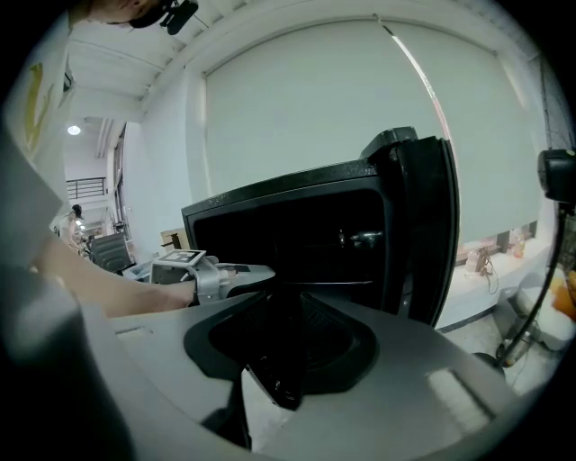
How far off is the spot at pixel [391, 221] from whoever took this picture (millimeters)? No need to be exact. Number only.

125

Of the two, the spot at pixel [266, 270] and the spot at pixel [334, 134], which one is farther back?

spot at pixel [334, 134]

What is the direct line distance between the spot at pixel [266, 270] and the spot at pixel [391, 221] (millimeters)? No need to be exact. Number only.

190

